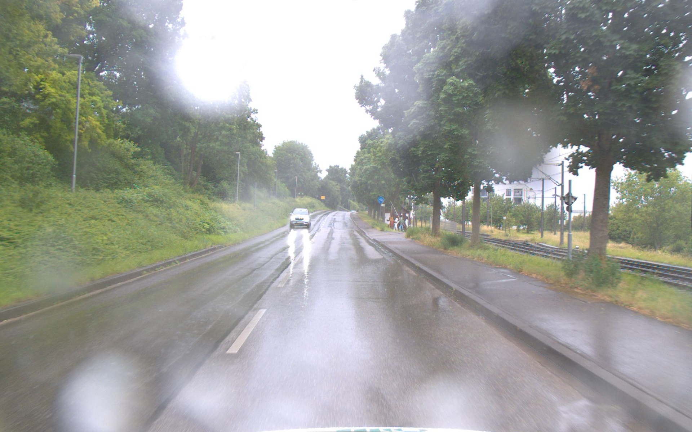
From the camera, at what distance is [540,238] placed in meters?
66.5

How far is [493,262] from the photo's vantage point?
1637cm

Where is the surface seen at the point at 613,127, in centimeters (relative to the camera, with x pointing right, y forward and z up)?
(459, 1021, 142)

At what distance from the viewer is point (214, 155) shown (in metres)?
56.0

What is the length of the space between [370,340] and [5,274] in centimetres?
699

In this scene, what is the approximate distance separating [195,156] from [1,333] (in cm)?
5068

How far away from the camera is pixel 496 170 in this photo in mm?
21094

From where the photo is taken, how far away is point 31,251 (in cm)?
1198

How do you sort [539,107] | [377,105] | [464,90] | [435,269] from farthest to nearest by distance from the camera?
1. [377,105]
2. [464,90]
3. [435,269]
4. [539,107]

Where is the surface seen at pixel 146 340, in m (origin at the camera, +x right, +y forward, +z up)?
(-2.52, 7.16, -1.49)

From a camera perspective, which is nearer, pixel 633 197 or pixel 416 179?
pixel 416 179

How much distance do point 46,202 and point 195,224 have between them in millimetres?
10071

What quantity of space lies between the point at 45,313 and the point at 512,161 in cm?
1875

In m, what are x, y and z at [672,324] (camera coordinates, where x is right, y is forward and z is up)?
(4.14, 7.52, -1.37)

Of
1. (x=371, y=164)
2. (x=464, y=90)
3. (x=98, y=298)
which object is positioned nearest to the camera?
(x=98, y=298)

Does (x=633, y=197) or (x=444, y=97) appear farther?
(x=633, y=197)

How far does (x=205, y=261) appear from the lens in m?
18.1

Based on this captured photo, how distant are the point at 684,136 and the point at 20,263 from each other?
13662 mm

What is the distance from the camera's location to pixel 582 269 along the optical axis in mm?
11487

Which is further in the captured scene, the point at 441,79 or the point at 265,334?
the point at 441,79

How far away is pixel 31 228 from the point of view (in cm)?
1305

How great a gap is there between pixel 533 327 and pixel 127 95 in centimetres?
3115

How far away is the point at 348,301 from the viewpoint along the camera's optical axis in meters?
10.4
